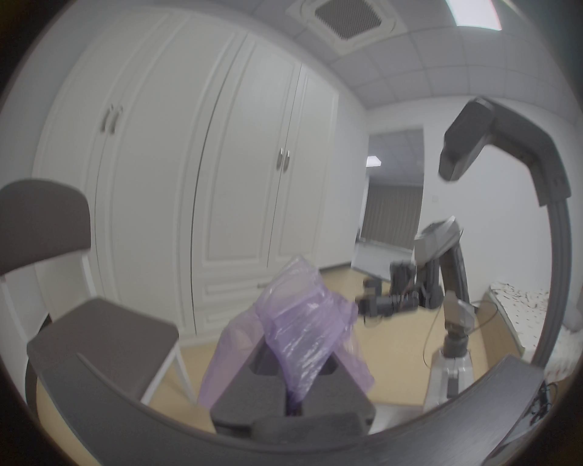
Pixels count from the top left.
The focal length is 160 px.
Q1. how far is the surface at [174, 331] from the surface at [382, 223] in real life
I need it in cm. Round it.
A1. 660

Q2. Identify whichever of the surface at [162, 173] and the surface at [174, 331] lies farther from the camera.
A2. surface at [162, 173]

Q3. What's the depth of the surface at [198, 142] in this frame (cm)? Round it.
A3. 52

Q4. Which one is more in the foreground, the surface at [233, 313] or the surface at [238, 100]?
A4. surface at [238, 100]

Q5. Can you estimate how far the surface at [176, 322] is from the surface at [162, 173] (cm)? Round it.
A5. 67

